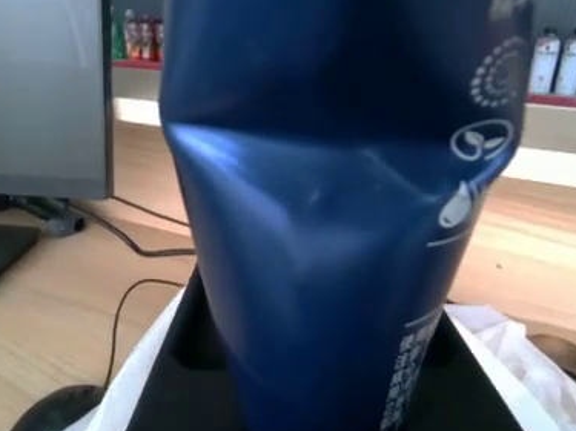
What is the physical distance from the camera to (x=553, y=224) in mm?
394

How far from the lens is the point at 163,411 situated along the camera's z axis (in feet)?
0.226

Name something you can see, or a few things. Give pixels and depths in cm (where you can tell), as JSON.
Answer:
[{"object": "bag", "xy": [96, 421]}, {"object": "blue bottle", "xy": [338, 190], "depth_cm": 4.8}]

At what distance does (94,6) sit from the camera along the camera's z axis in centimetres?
36.6

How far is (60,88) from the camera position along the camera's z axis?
0.379 metres

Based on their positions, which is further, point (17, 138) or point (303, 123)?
point (17, 138)

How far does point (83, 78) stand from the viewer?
37.6 centimetres

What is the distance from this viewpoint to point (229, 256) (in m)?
0.053

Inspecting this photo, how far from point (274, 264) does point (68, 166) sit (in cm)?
38.1

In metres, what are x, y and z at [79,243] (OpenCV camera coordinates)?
(-0.224, 0.030, 0.530)

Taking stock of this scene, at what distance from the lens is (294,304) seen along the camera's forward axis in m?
0.053

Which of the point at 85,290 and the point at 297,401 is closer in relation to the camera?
the point at 297,401

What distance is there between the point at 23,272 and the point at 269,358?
493mm

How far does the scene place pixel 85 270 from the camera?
0.483 m

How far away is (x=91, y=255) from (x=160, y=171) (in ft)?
0.370

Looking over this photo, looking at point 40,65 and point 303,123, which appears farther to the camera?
point 40,65

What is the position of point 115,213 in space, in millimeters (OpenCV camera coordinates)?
(-197, -1, 570)
